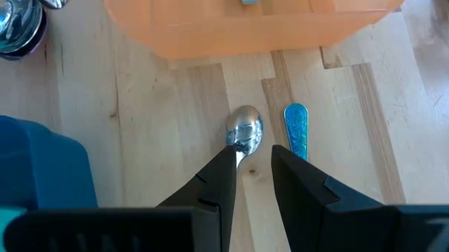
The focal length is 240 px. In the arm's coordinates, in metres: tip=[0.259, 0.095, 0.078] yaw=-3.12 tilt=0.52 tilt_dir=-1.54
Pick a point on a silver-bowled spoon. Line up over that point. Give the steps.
Silver-bowled spoon: pixel (245, 127)
Going straight down, the gripper lands at: (250, 157)
Gap right in the picture: about -0.005 m
Gap up in the picture: about 0.023 m
Picture right, in the arm's axes = (cos(yaw), sin(yaw)) = (cos(-3.12), sin(-3.12)) = (-1.000, -0.022)
Picture up, in the arm's axes = (-sin(yaw), cos(yaw)) = (0.022, -1.000)
Move = gap right * picture right + gap up * picture up = -0.005 * (-1.000, -0.022) + 0.023 * (0.022, -1.000) = (0.006, -0.023) m
New position = tip + move = (0.259, 0.095) + (0.006, -0.023) = (0.265, 0.072) m
Distance to move = sqrt(0.006^2 + (-0.023)^2) = 0.024 m
Lined up before the move (within 0.02 m)? 0.024 >= 0.02, so no
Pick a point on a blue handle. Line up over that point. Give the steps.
Blue handle: pixel (296, 130)
Going straight down, the gripper lands at: (250, 157)
Gap right in the picture: about 0.037 m
Gap up in the picture: about 0.022 m
Picture right, in the arm's axes = (cos(yaw), sin(yaw)) = (cos(-3.12), sin(-3.12)) = (-1.000, -0.022)
Picture up, in the arm's axes = (-sin(yaw), cos(yaw)) = (0.022, -1.000)
Move = gap right * picture right + gap up * picture up = 0.037 * (-1.000, -0.022) + 0.022 * (0.022, -1.000) = (-0.037, -0.023) m
New position = tip + move = (0.259, 0.095) + (-0.037, -0.023) = (0.222, 0.072) m
Distance to move = sqrt((-0.037)^2 + (-0.023)^2) = 0.044 m
Lined up before the move (within 0.02 m)? 0.044 >= 0.02, so no
